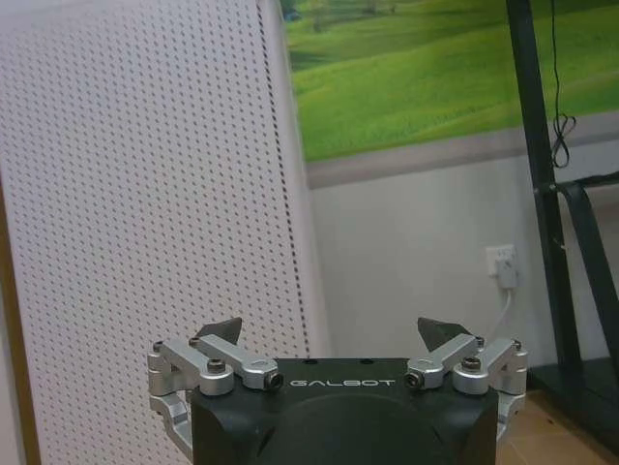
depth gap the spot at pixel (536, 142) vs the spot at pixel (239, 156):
12.8 in.
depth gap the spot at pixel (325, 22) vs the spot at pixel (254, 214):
19.7 in.
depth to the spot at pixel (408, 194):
45.0 in.
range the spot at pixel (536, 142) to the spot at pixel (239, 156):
30.9 in.
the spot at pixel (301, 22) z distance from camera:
45.7 in.
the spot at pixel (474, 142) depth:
44.2 in.
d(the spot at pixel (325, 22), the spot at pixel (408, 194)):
22.9 in.
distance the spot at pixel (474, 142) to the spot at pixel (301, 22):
25.1 in.
